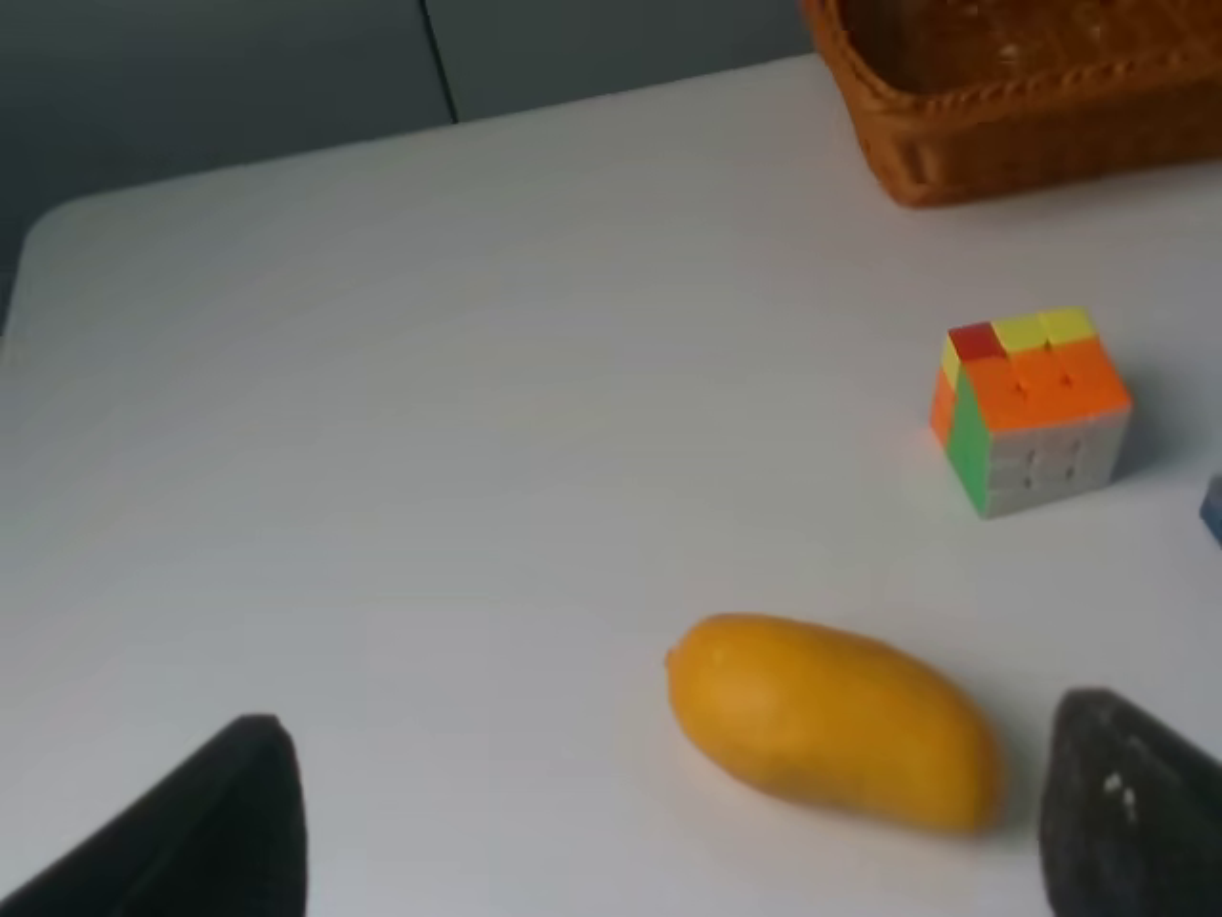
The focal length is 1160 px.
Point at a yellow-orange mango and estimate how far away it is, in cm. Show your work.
Position in the image: (831, 721)
Opposite edges: (667, 681), (1003, 758)
Span in pixels = sqrt((1003 - 667)**2 + (758 - 681)**2) = 345 px
Physical span ~ 11.4 cm
Depth = focal length * physical span / span in pixels = 1160 * 11.4 / 345 = 38.3 cm
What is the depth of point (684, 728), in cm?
40.9
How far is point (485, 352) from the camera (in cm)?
55.6
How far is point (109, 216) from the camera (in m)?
0.647
